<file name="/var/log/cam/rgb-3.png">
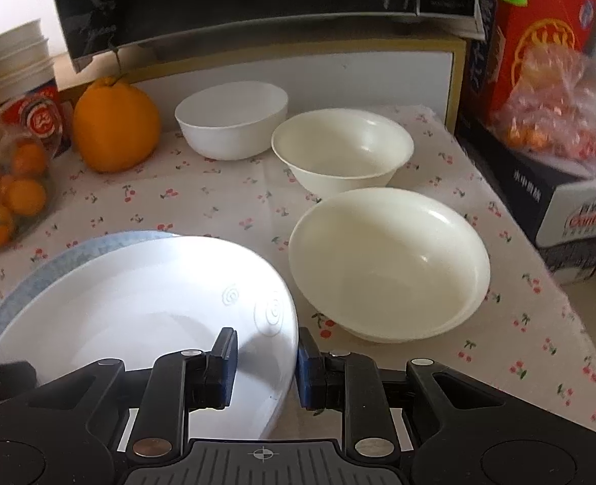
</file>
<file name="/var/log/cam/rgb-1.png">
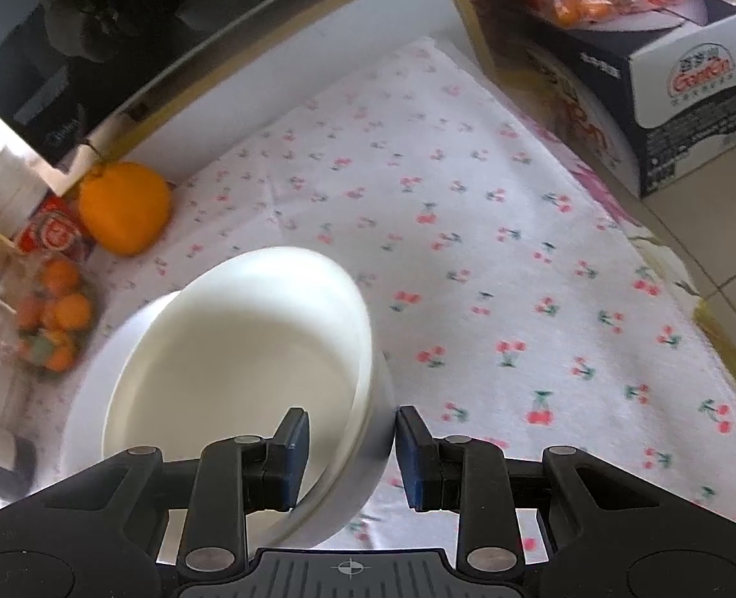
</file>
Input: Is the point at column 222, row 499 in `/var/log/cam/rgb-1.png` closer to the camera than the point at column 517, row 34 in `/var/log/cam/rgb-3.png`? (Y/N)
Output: Y
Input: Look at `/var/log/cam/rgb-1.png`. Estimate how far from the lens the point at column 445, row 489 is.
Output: 9.1 cm
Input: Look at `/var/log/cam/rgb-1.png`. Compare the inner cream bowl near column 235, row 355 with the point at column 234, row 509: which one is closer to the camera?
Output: the point at column 234, row 509
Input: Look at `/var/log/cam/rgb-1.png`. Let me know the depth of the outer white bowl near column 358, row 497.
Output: 11.7 cm
